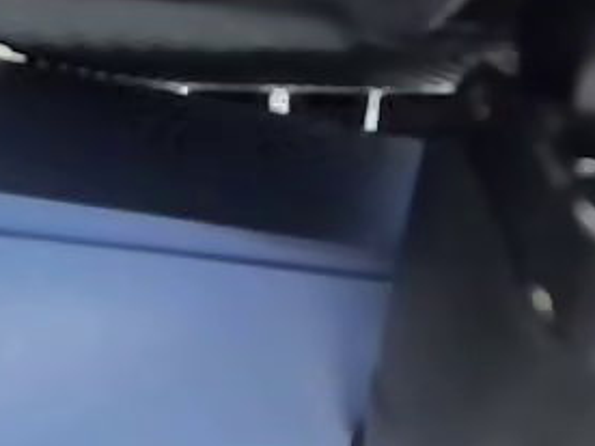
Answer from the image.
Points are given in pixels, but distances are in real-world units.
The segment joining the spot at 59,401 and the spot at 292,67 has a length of 5.6 centimetres.
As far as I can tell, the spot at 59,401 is 8.7 centimetres from the camera.
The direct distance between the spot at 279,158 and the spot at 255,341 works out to 2.5 centimetres.
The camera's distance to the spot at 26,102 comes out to 7.9 centimetres.
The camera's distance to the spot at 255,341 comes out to 8.7 centimetres.
